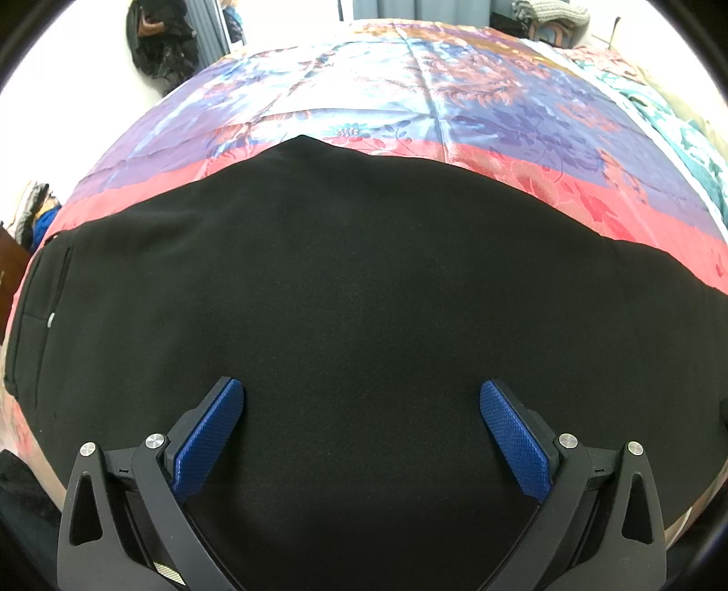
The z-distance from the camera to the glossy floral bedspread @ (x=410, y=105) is 24.5 centimetres.
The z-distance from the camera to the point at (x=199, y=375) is 9.8 centimetres.
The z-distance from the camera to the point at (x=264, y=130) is 23.4 centimetres.
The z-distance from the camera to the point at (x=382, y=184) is 13.5 centimetres.
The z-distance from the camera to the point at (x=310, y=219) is 13.0 centimetres.
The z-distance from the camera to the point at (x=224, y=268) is 12.0 centimetres.
